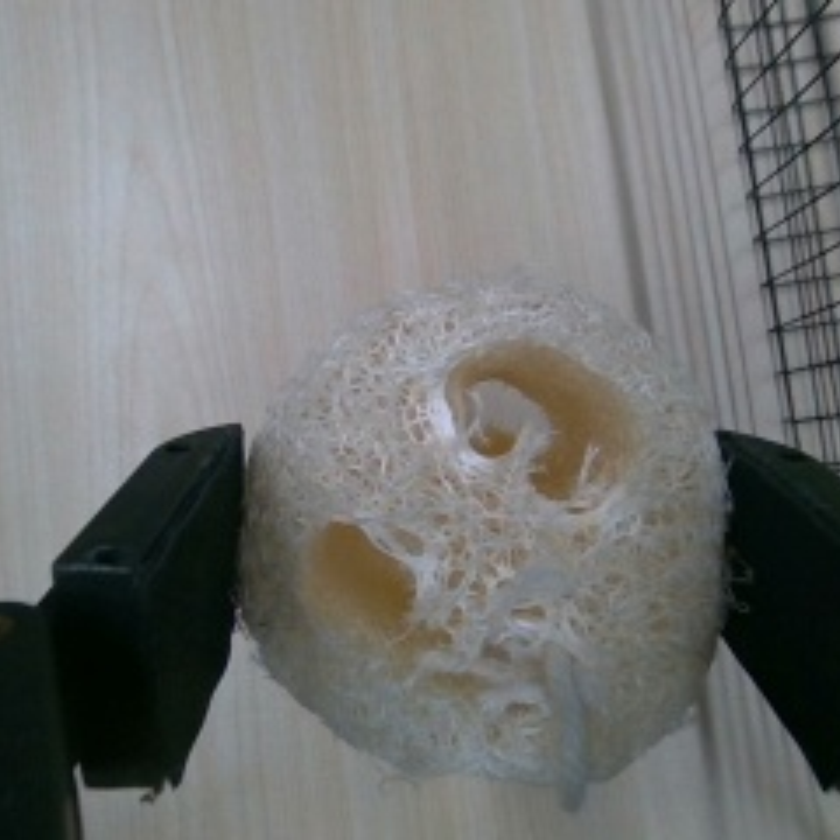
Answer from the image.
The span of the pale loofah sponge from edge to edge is 5.5cm.
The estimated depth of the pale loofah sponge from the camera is 8.1cm.
